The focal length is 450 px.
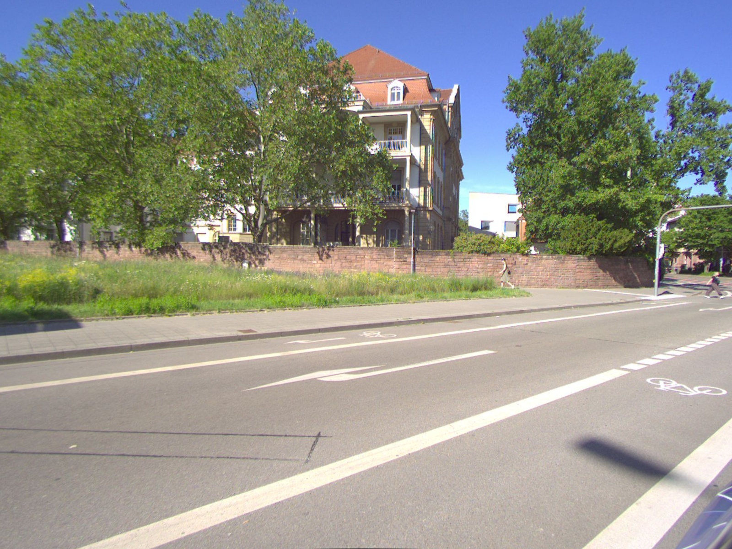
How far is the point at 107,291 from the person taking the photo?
12.0 metres

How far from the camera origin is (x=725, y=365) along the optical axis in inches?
288

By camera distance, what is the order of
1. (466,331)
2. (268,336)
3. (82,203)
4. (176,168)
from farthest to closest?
1. (82,203)
2. (176,168)
3. (466,331)
4. (268,336)

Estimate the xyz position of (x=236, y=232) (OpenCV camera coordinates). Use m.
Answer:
(-19.45, -6.08, 68.43)

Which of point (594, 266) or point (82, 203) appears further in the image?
point (82, 203)

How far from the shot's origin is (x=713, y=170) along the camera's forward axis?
29456 millimetres

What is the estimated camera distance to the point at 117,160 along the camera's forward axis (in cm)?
3634

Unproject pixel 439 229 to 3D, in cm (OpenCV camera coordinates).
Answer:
(799, -465, 4900)

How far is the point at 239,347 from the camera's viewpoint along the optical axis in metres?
8.46

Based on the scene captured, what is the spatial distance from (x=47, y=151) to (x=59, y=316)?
30.2 meters

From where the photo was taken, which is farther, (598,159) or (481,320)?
(598,159)

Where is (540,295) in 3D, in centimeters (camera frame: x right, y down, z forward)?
(840, 97, 2184)

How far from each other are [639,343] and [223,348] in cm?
838

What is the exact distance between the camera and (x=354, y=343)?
9.11 meters

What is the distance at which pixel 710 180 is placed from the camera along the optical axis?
2945cm

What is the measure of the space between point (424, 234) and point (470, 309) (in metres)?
27.5

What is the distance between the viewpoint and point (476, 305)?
53.6 ft

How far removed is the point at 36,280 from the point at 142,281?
242cm

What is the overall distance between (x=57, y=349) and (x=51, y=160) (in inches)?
1350

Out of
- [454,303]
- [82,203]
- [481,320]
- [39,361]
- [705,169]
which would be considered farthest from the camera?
[82,203]

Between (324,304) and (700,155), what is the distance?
30187mm

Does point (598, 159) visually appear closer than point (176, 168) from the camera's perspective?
No

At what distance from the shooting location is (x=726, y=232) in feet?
246
